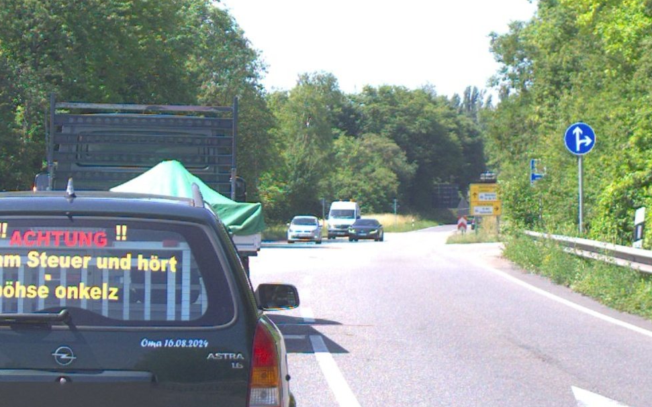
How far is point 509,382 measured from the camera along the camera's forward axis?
18.1 metres

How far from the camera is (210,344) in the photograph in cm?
783

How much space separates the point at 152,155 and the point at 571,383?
313 inches

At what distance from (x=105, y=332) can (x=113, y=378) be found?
0.53 feet

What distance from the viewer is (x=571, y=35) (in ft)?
250

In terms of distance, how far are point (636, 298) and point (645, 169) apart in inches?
575

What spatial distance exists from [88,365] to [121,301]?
0.25 meters

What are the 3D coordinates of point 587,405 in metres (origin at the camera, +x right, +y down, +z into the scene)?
(1.84, 1.41, 16.28)

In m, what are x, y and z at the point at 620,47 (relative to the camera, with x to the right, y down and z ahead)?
(7.97, -4.20, 62.93)

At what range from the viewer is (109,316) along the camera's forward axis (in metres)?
8.66

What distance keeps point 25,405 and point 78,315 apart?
0.54 metres

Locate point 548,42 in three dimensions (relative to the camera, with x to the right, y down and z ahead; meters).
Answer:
(7.72, -5.55, 80.52)

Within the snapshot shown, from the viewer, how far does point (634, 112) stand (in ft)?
176

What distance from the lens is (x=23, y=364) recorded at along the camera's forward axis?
7.78 m

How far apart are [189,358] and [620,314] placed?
21.1 meters

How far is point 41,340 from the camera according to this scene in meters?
7.84

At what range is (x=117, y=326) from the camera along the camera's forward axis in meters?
8.31

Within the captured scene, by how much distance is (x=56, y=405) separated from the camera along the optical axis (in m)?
7.79
